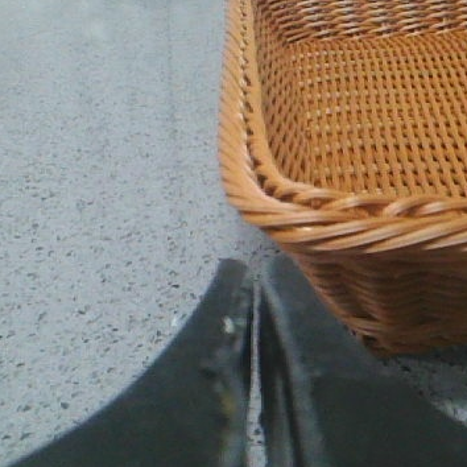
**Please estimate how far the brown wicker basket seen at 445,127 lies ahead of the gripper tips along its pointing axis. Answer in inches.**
8.1

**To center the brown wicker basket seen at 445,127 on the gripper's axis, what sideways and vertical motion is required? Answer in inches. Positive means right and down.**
[3.9, 1.2]

